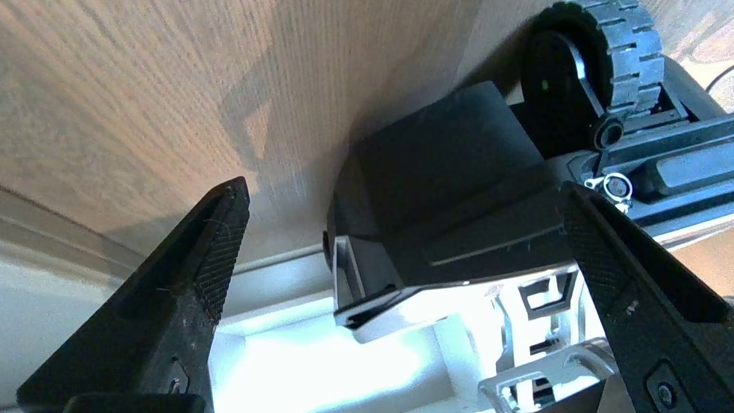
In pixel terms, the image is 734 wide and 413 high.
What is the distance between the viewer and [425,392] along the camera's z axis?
3.759 feet

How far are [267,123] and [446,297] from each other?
0.26 meters

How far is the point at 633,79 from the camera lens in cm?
35.0

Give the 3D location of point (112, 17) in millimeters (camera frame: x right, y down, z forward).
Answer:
(-172, -128, 286)

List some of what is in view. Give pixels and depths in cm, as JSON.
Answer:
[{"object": "pale baseboard", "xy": [22, 281], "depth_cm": 45.4}]

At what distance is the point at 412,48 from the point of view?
1.369 ft

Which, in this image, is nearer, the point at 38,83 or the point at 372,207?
the point at 38,83

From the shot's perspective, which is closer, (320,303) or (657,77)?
(657,77)

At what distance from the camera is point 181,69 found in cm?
34.9

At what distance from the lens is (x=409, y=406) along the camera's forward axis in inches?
44.95

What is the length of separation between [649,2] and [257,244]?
2.303 feet

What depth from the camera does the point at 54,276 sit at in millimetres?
506

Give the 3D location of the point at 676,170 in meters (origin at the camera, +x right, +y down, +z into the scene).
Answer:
(0.228, -0.027, 0.306)

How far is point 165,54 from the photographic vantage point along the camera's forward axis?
33.0cm

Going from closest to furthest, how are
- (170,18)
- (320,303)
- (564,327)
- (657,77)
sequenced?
1. (170,18)
2. (657,77)
3. (564,327)
4. (320,303)

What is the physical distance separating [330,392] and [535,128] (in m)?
0.97

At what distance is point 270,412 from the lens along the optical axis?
1.13 metres

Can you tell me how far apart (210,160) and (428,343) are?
0.88 meters
